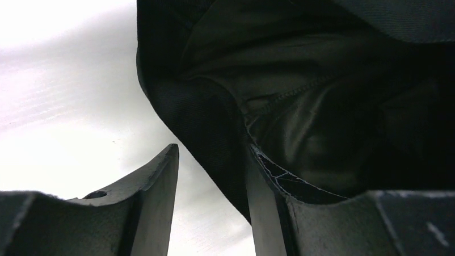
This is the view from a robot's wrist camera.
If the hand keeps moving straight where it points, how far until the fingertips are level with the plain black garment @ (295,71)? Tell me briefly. The plain black garment @ (295,71): 6.1 centimetres.
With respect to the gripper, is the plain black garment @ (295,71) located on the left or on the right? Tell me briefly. It's right for the plain black garment @ (295,71).
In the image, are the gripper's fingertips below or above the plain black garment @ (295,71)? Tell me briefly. The gripper's fingertips appear below the plain black garment @ (295,71) in the image.
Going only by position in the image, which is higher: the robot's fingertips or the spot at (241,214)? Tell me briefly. The robot's fingertips are higher in the image.
